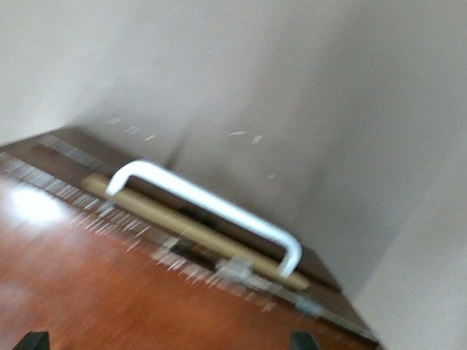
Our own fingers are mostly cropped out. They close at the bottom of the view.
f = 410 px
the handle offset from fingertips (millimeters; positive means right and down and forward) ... [-31, -64, 158]
